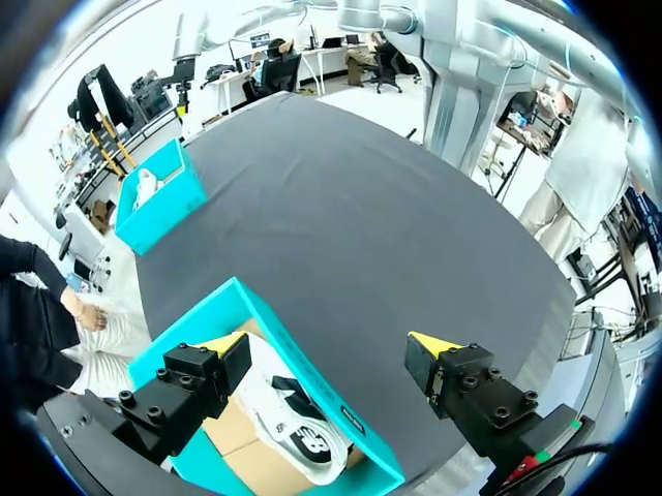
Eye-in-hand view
Prompt: Distance from the spot at pixel (162, 268) to the spot at pixel (329, 296)?
A: 71 cm B: 48 cm
Response: B

Prompt: please estimate depth for the spot at pixel (387, 109)
A: 122 cm B: 226 cm
Response: B

Prompt: Could you figure out which of the spot at pixel (162, 268) and the spot at pixel (292, 318) is farther away?
A: the spot at pixel (292, 318) B: the spot at pixel (162, 268)
Response: B

Prompt: Compute the depth of the spot at pixel (338, 368) in camera coordinates.
A: 35 cm B: 22 cm
Response: A

Prompt: Let me check the distance from the spot at pixel (216, 408) to the spot at pixel (292, 318).
A: 109 cm B: 34 cm C: 19 cm D: 61 cm
Response: B

Prompt: Determine whether the spot at pixel (171, 154) is positioned at a distance of less than 52 cm from the camera.
A: Yes B: No
Response: B

Prompt: I want to know how far the spot at pixel (338, 368) is from the spot at pixel (171, 154).
A: 54 cm B: 30 cm C: 96 cm
Response: C

